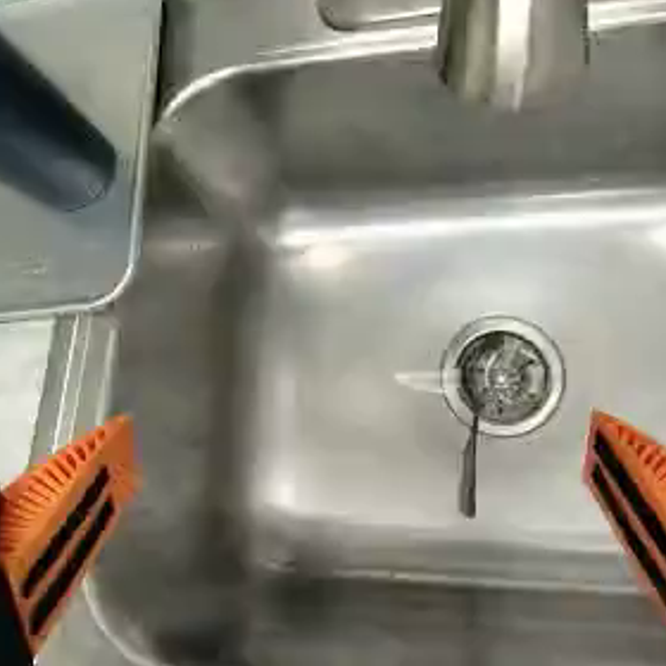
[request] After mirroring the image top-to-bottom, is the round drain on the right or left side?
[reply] right
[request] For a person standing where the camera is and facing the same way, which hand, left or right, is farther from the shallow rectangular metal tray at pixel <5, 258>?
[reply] right
